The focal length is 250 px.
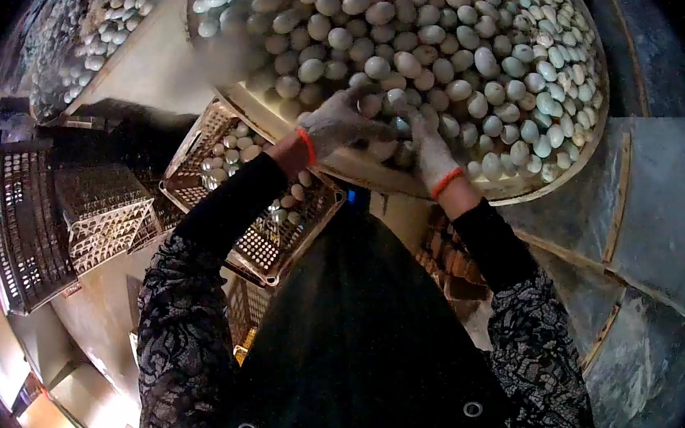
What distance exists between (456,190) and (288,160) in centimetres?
21.7

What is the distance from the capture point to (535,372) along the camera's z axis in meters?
0.14

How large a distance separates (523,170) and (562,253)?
0.43 m

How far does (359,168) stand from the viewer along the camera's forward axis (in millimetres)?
372

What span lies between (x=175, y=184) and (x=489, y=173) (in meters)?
0.77

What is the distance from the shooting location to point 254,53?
349 millimetres

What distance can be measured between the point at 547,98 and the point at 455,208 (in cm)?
33.4

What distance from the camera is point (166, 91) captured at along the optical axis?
61.8 centimetres

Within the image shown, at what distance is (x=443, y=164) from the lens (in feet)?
1.03

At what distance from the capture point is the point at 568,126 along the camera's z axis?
34.7cm

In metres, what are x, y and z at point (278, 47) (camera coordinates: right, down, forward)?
(-0.106, -0.282, 0.350)

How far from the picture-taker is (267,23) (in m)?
0.32

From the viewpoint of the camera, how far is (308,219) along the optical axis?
0.78 meters

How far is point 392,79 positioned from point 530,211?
0.62 meters

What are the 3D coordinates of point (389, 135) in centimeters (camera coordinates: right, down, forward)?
(6.7, -11.4, 35.1)

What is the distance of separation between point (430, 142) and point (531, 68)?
319 mm

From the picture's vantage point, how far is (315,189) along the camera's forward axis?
766mm

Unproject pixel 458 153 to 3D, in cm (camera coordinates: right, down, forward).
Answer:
(20.9, -11.2, 41.7)
